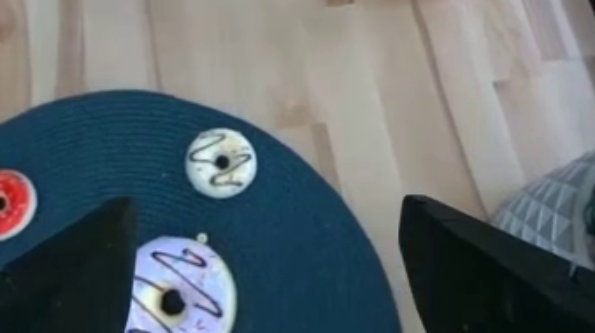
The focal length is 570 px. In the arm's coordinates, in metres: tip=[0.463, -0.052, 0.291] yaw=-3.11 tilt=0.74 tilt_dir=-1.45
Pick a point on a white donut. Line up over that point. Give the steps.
White donut: at (185, 291)
Spot straight below the gripper: (279, 316)
Gap right in the image ≈ -0.060 m
Gap up in the image ≈ 0.015 m
Image right, in the arm's axes = (cos(yaw), sin(yaw)) = (cos(-3.11), sin(-3.11)) = (-1.000, -0.032)
Image up, in the arm's axes = (-sin(yaw), cos(yaw)) = (0.032, -1.000)
Move = gap right · image right + gap up · image up = -0.060 · (-1.000, -0.032) + 0.015 · (0.032, -1.000) = (0.060, -0.013) m
New position = tip + move = (0.463, -0.052) + (0.060, -0.013) = (0.523, -0.065) m
Length of the move = √(0.060² + (-0.013)²) = 0.061 m
Lined up before the move (within 0.02 m)? 0.061 ≥ 0.02, so no
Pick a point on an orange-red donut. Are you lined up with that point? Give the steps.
Orange-red donut: at (2, 202)
Spot straight below the gripper: (279, 316)
Gap right in the image ≈ -0.192 m
Gap up in the image ≈ 0.076 m
Image right, in the arm's axes = (cos(yaw), sin(yaw)) = (cos(-3.11), sin(-3.11)) = (-1.000, -0.032)
Image up, in the arm's axes = (-sin(yaw), cos(yaw)) = (0.032, -1.000)
Move = gap right · image right + gap up · image up = -0.192 · (-1.000, -0.032) + 0.076 · (0.032, -1.000) = (0.194, -0.070) m
New position = tip + move = (0.463, -0.052) + (0.194, -0.070) = (0.657, -0.122) m
Length of the move = √(0.194² + (-0.070)²) = 0.206 m
Lined up (within 0.02 m)? 0.206 ≥ 0.02, so no
